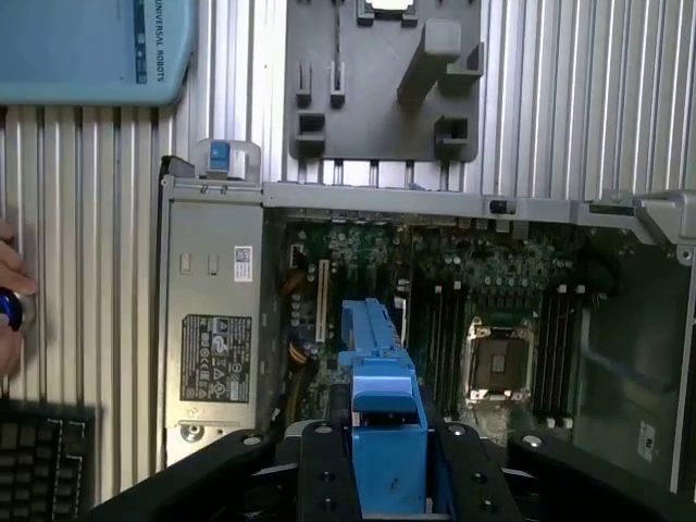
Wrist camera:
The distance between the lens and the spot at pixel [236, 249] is 12 inches.
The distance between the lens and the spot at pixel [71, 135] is 18 inches.
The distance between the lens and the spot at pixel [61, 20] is 17 inches.
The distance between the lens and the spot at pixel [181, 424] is 12 inches.
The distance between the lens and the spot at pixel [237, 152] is 13 inches.
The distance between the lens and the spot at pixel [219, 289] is 12 inches.
